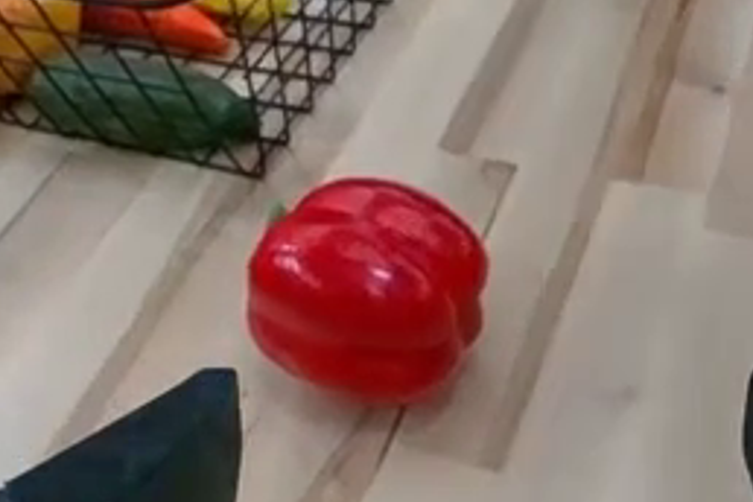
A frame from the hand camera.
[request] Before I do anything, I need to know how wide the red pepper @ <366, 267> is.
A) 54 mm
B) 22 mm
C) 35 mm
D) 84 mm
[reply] D)
